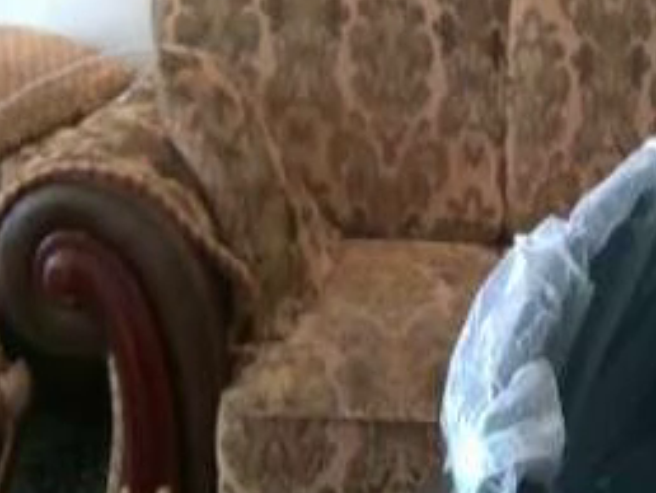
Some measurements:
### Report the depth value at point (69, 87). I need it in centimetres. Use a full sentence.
The z-distance from the camera to point (69, 87) is 168.4 cm.

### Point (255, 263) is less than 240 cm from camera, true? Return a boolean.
True

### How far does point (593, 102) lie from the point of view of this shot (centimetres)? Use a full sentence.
From where the picture was taken, point (593, 102) is about 177.0 cm away.

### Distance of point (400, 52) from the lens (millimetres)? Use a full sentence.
The depth of point (400, 52) is 1771 mm.

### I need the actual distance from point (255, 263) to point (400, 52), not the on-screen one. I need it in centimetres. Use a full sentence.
Going straight from point (255, 263) to point (400, 52) covers 60.1 cm.

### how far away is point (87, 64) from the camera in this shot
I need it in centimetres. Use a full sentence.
Looking through the camera, point (87, 64) is about 176.7 cm away.

